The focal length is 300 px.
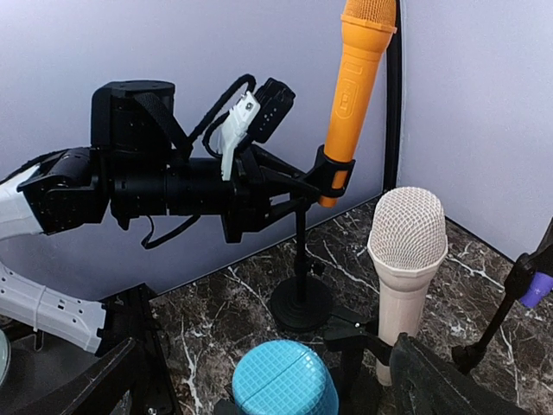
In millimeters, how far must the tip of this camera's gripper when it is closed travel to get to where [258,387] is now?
15

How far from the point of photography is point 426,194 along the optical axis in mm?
150

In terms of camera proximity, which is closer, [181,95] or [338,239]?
[181,95]

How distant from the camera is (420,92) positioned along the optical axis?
2.039 ft

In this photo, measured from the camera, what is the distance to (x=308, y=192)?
11.87 inches

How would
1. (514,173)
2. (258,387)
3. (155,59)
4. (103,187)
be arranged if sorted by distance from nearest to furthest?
(258,387) < (103,187) < (155,59) < (514,173)

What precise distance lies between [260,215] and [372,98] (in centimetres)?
56.1

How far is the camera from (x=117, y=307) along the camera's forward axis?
381 millimetres

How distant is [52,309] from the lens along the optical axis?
1.003 feet

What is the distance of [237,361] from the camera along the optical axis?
0.444 metres

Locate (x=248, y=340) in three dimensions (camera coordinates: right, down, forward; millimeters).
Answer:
(-35, 228, 478)

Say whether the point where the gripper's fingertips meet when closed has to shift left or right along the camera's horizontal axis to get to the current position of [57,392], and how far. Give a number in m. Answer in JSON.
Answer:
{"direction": "left", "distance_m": 0.056}

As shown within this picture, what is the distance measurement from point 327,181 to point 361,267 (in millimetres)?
340

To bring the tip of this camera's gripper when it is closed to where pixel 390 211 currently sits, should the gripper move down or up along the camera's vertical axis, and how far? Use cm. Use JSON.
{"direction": "up", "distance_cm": 5.0}

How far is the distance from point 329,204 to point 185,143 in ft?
0.551

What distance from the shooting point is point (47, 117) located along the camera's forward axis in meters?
0.384

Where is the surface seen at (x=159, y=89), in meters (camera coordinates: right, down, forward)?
(-0.086, -0.094, 0.210)

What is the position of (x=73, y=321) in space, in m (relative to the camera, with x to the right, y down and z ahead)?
(-0.263, 0.152, 0.319)

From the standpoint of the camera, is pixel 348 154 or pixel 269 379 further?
pixel 348 154

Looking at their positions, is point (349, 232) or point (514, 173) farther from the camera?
point (349, 232)

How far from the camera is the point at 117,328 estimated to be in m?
0.354

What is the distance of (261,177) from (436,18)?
0.585 m

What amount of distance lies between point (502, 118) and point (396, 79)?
289mm

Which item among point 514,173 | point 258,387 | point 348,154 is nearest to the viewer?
point 258,387

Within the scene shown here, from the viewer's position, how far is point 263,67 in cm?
52.2

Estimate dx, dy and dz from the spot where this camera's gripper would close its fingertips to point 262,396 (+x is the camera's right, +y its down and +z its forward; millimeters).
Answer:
(-3, 16, -1)

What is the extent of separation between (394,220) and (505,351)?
463 mm
